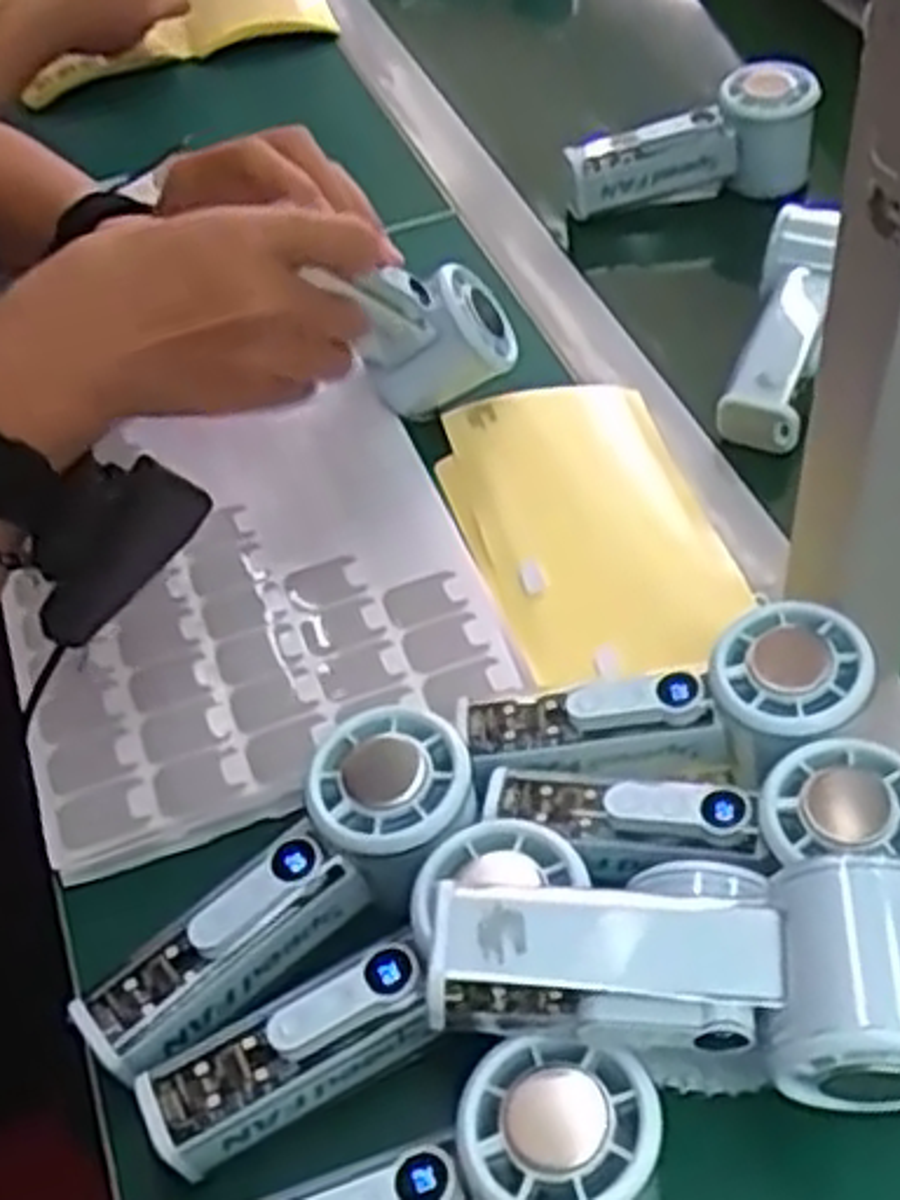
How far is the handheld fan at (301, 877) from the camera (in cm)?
44.5
